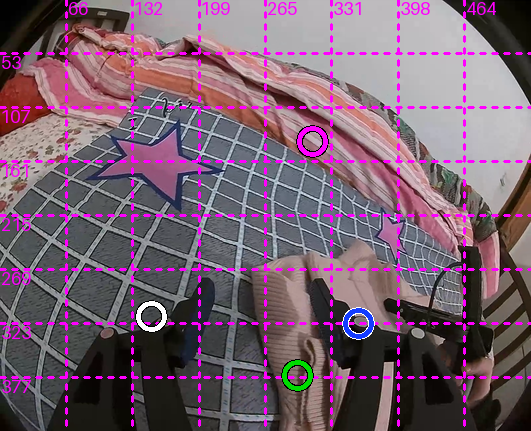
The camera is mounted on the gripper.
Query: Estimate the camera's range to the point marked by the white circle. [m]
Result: 0.115 m
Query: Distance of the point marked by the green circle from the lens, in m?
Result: 0.109 m
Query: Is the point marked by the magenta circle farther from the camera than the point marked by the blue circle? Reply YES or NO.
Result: YES
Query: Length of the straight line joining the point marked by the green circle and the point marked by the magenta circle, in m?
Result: 0.365 m
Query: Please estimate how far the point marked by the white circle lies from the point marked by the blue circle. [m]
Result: 0.124 m
